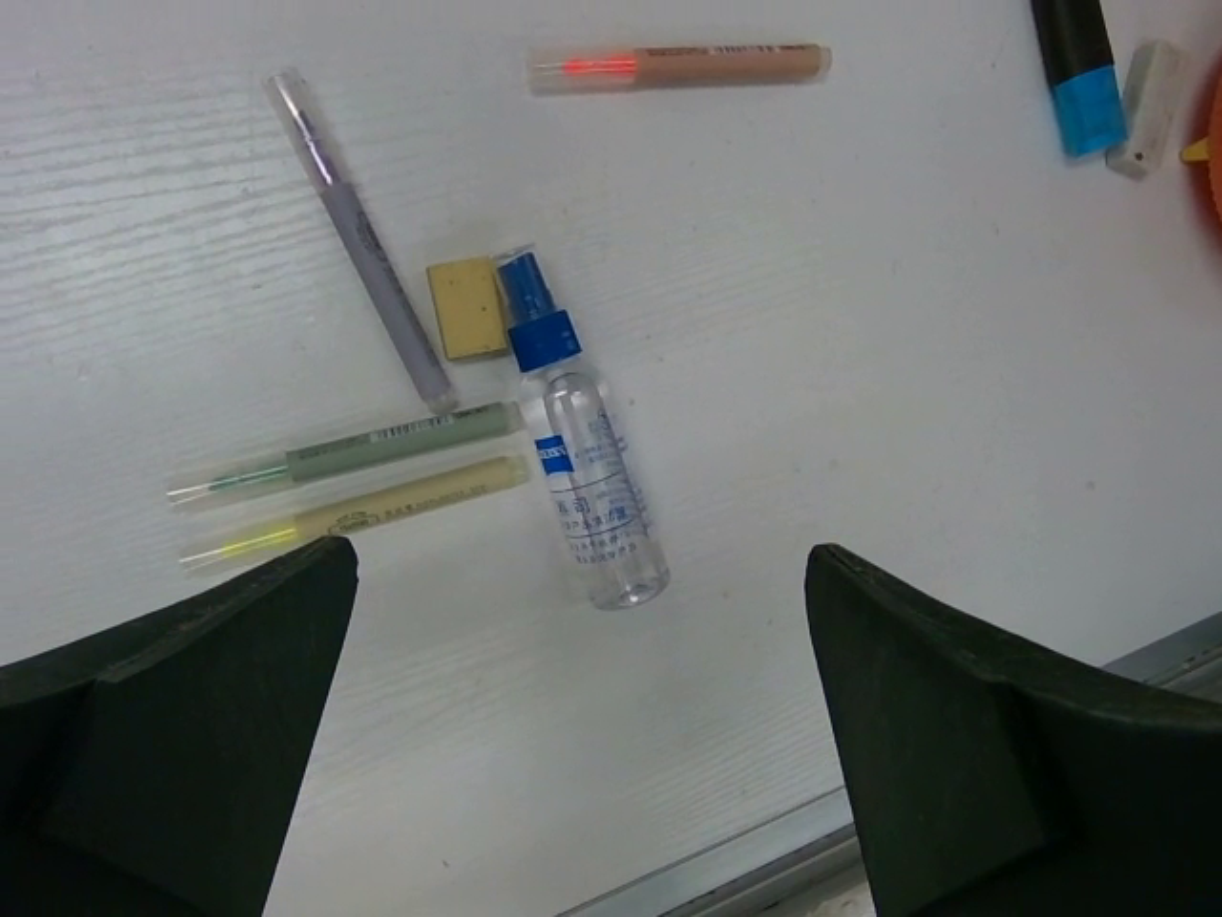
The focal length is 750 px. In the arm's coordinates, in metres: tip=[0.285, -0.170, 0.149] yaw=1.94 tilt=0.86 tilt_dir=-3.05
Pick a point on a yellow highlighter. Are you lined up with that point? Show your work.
Yellow highlighter: pixel (461, 486)
Spot straight below the gripper: (483, 493)
Offset right in the picture ≈ -0.007 m
Offset up in the picture ≈ 0.003 m
Picture right, in the arm's axes = (cos(yaw), sin(yaw)) = (cos(1.94), sin(1.94)) = (-0.361, 0.933)
Picture up, in the arm's axes = (-sin(yaw), cos(yaw)) = (-0.933, -0.361)
Move = offset right × picture right + offset up × picture up = -0.007 × (-0.361, 0.933) + 0.003 × (-0.933, -0.361) = (0.000, -0.008) m
Goal = tip + move = (0.285, -0.170) + (0.000, -0.008) = (0.285, -0.178) m
Distance to move = √(0.000² + (-0.008)²) = 0.008 m
Lined up (within 0.02 m)? 0.008 < 0.02, so yes
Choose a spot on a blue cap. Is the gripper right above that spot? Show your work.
Blue cap: pixel (541, 335)
Spot straight below the gripper: (483, 493)
Offset right in the picture ≈ 0.017 m
Offset up in the picture ≈ 0.055 m
Picture right, in the arm's axes = (cos(yaw), sin(yaw)) = (cos(1.94), sin(1.94)) = (-0.361, 0.933)
Picture up, in the arm's axes = (-sin(yaw), cos(yaw)) = (-0.933, -0.361)
Move = offset right × picture right + offset up × picture up = 0.017 × (-0.361, 0.933) + 0.055 × (-0.933, -0.361) = (-0.057, -0.004) m
Goal = tip + move = (0.285, -0.170) + (-0.057, -0.004) = (0.228, -0.174) m
Distance to move = √((-0.057)² + (-0.004)²) = 0.057 m
Lined up (within 0.02 m)? 0.057 ≥ 0.02, so no
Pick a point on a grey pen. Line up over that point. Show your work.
Grey pen: pixel (287, 86)
Spot straight below the gripper: (483, 493)
Offset right in the picture ≈ -0.064 m
Offset up in the picture ≈ 0.135 m
Picture right, in the arm's axes = (cos(yaw), sin(yaw)) = (cos(1.94), sin(1.94)) = (-0.361, 0.933)
Picture up, in the arm's axes = (-sin(yaw), cos(yaw)) = (-0.933, -0.361)
Move = offset right × picture right + offset up × picture up = -0.064 × (-0.361, 0.933) + 0.135 × (-0.933, -0.361) = (-0.103, -0.108) m
Goal = tip + move = (0.285, -0.170) + (-0.103, -0.108) = (0.182, -0.278) m
Distance to move = √((-0.103)² + (-0.108)²) = 0.149 m
Lined up to begin with (within 0.02 m)? 0.149 ≥ 0.02, so no
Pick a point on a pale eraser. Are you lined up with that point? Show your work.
Pale eraser: pixel (1159, 65)
Spot straight below the gripper: (483, 493)
Offset right in the picture ≈ 0.294 m
Offset up in the picture ≈ 0.183 m
Picture right, in the arm's axes = (cos(yaw), sin(yaw)) = (cos(1.94), sin(1.94)) = (-0.361, 0.933)
Picture up, in the arm's axes = (-sin(yaw), cos(yaw)) = (-0.933, -0.361)
Move = offset right × picture right + offset up × picture up = 0.294 × (-0.361, 0.933) + 0.183 × (-0.933, -0.361) = (-0.277, 0.208) m
Goal = tip + move = (0.285, -0.170) + (-0.277, 0.208) = (0.008, 0.038) m
Distance to move = √((-0.277)² + 0.208²) = 0.346 m
Lined up (within 0.02 m)? 0.346 ≥ 0.02, so no
